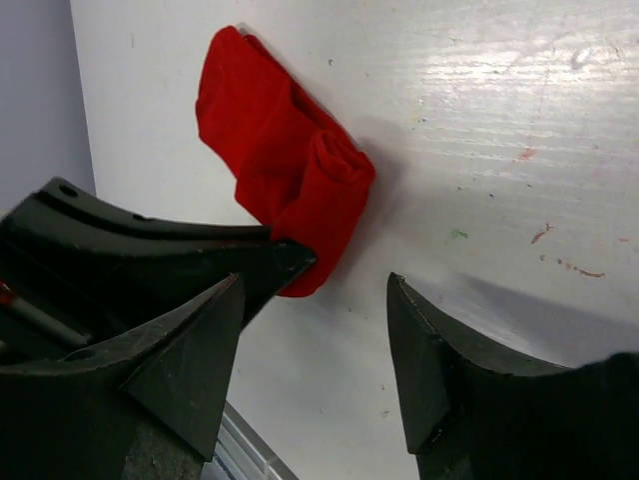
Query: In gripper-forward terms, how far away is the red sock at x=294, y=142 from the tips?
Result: Close to 8.8cm.
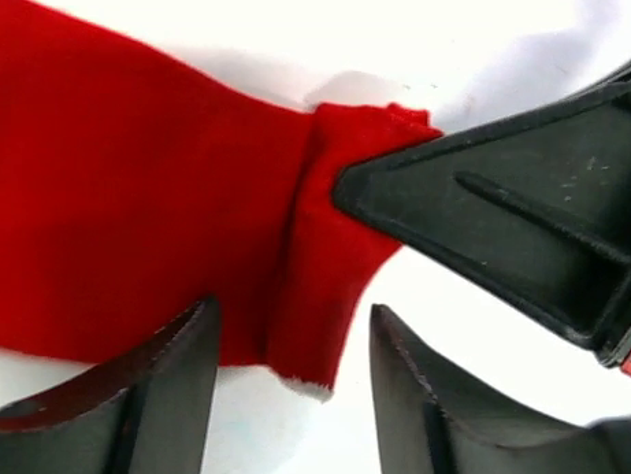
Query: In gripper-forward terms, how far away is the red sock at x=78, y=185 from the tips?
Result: Close to 1.5cm.
